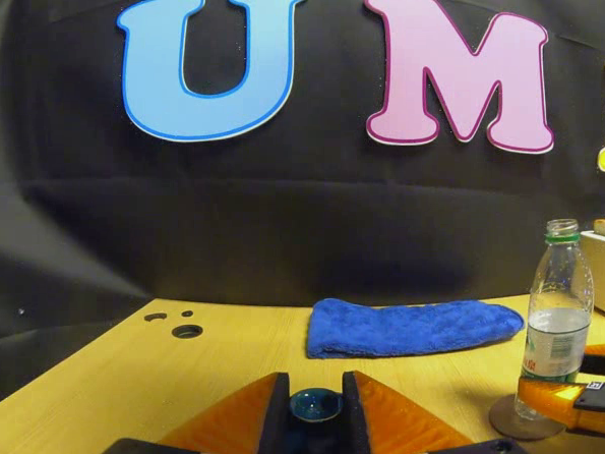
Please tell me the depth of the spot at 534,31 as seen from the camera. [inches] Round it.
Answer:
It's about 15 in away.
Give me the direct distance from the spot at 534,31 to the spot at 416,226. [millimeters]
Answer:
Around 480 mm.
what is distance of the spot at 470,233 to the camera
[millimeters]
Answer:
The spot at 470,233 sits about 511 mm away.
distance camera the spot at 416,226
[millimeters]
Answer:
512 mm.
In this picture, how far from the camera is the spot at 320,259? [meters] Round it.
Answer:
Roughly 0.55 m.
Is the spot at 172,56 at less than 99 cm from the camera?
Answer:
yep
